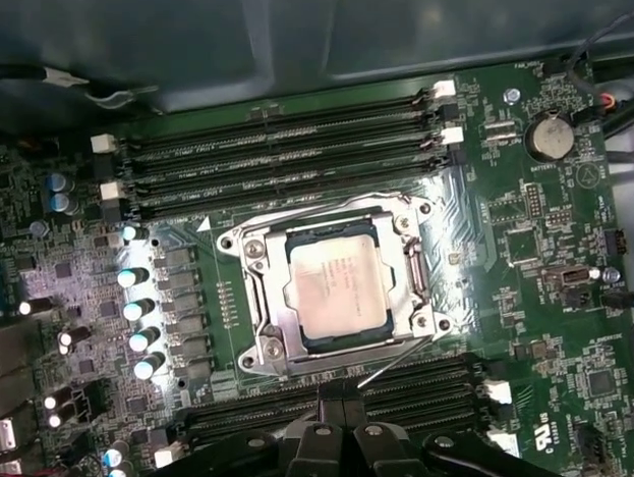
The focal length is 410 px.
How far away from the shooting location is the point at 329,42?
150mm

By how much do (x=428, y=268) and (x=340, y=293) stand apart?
45 millimetres

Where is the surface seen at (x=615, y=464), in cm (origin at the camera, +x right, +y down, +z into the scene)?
(14.9, 11.2, 19.9)

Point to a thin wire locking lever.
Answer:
(375, 376)

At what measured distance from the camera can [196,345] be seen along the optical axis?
0.178 metres

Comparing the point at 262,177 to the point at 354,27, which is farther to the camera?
the point at 262,177

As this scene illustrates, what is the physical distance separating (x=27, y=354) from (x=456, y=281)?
0.640 feet

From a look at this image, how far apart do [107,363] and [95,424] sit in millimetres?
29

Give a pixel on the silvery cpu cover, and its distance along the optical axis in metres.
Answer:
[280,302], 0.181 metres

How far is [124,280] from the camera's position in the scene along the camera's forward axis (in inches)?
6.89

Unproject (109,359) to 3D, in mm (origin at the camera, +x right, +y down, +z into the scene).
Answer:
(-95, 55, 182)

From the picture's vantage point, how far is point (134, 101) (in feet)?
0.566

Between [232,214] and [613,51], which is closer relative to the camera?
[232,214]

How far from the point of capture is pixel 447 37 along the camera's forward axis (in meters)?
0.162

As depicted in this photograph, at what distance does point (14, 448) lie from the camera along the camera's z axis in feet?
0.544

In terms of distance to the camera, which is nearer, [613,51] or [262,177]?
[262,177]

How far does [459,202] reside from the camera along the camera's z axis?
0.194m

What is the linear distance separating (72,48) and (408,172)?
139mm

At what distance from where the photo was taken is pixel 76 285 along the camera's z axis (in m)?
0.181
